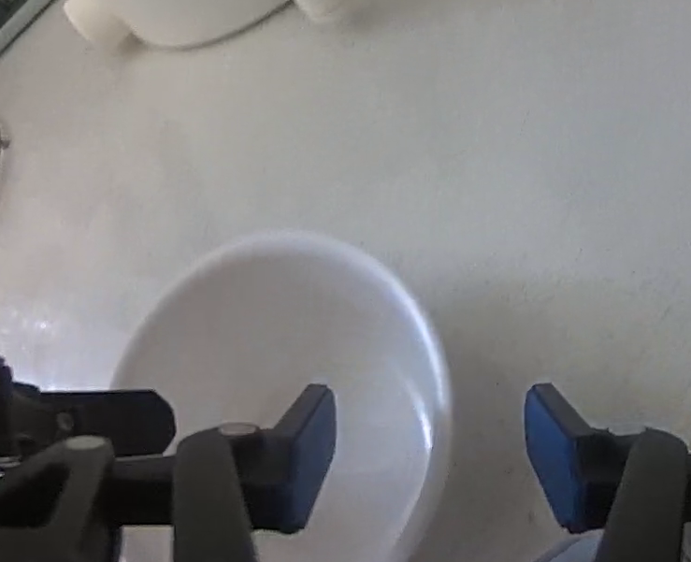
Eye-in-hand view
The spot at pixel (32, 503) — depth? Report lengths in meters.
Roughly 0.081 meters from the viewpoint.

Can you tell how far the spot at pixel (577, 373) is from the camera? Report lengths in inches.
Estimated at 7.9 inches.

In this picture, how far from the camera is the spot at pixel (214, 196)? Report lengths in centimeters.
Depth: 30.0 centimeters.

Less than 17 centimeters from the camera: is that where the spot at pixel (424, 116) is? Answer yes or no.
No.

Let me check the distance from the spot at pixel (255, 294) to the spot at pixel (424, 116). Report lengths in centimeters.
Estimated: 11.4 centimeters.

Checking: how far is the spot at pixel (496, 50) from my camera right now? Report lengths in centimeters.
Depth: 26.1 centimeters.

